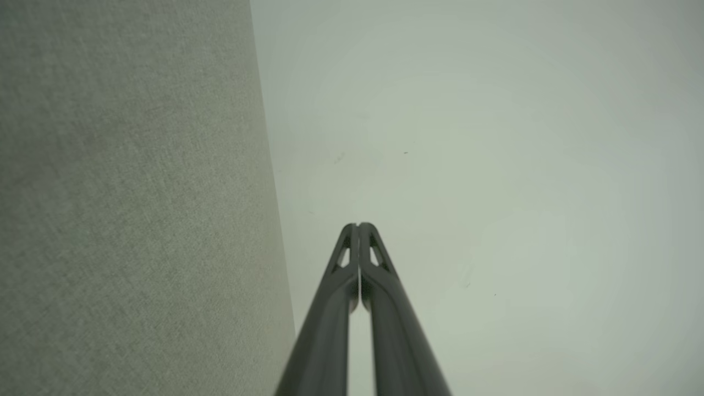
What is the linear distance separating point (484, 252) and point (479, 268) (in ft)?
0.169

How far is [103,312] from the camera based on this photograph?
0.123 m

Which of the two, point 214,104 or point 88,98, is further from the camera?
point 214,104

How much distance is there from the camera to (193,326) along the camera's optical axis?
0.184 m

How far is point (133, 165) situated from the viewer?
0.455 feet

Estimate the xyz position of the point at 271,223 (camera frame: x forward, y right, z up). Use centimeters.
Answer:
(33.9, -9.8, -4.0)

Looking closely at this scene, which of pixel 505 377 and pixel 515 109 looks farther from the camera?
pixel 505 377

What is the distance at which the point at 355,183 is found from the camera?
643mm

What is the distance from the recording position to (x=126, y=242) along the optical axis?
0.135m

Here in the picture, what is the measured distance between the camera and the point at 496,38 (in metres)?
0.492

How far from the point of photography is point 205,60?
7.86 inches

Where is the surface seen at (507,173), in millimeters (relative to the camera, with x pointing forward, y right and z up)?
(599, 355, 41)

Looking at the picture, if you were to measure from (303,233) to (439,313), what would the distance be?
465 mm

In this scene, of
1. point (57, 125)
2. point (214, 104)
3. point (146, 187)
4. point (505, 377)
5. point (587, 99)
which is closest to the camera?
point (57, 125)

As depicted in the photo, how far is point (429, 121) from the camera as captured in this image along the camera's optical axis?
0.568m

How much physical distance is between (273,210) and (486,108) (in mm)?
469

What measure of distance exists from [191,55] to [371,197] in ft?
1.674

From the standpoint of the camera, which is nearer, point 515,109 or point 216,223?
point 216,223

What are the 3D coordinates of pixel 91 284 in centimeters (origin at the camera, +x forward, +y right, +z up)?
(11.7, -11.7, -4.2)

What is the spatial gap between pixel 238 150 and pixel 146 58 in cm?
11.3

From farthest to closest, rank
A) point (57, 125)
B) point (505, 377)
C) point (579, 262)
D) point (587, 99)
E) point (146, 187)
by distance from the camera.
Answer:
point (505, 377) > point (579, 262) > point (587, 99) > point (146, 187) > point (57, 125)

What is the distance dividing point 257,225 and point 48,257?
193 millimetres

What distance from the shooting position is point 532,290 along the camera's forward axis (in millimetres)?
706
